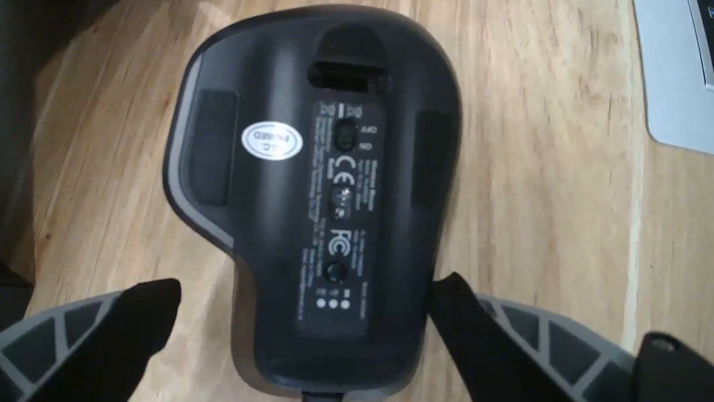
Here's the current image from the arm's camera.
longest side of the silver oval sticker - 17 mm
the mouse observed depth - 101 mm
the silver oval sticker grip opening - 10 mm
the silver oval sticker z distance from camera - 102 mm
